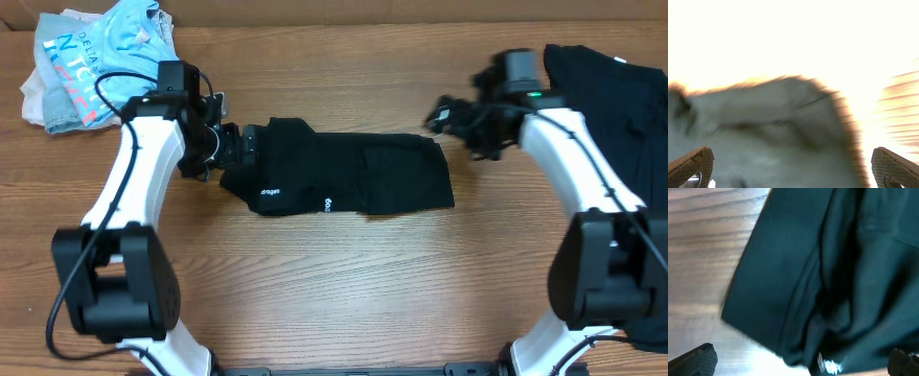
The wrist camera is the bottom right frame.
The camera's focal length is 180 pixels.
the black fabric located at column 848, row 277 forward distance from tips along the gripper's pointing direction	7 centimetres
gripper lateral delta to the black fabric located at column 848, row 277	4 centimetres right
